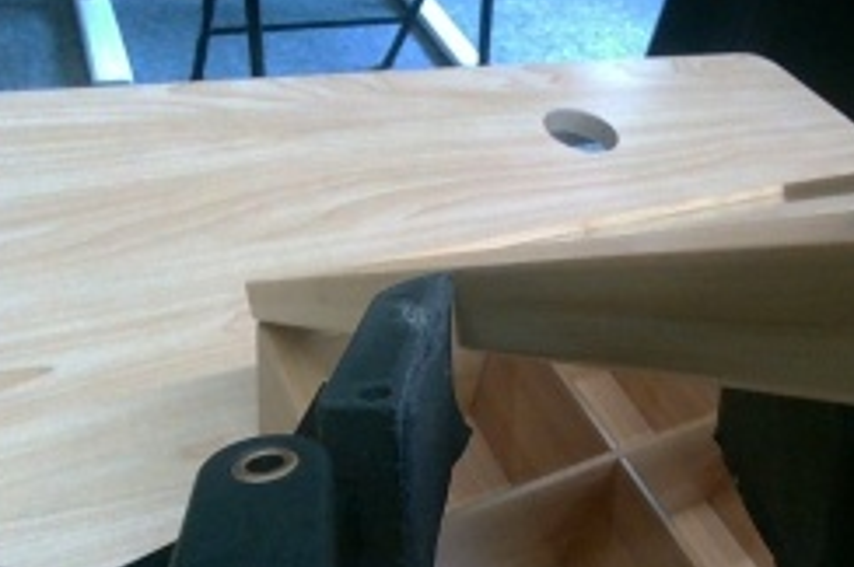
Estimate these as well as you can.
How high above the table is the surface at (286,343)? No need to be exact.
72 millimetres
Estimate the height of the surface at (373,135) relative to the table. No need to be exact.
0 millimetres
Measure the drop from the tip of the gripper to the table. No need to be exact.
164 millimetres
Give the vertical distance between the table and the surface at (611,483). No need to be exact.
63 millimetres
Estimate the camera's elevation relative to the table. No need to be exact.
245 millimetres
